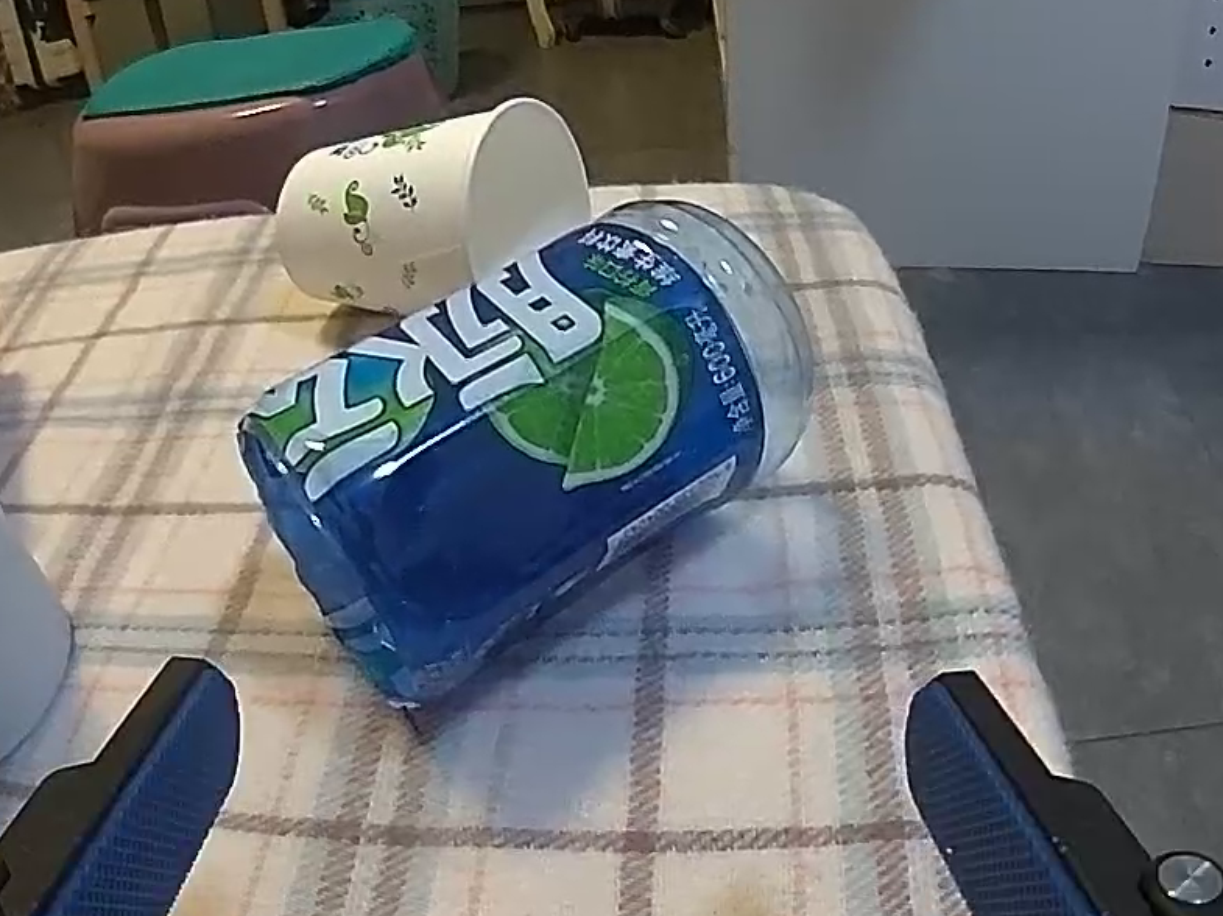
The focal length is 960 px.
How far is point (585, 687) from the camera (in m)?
0.190
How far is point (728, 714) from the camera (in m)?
0.181
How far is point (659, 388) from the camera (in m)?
0.181
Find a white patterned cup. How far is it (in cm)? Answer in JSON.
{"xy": [390, 220], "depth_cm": 26.4}
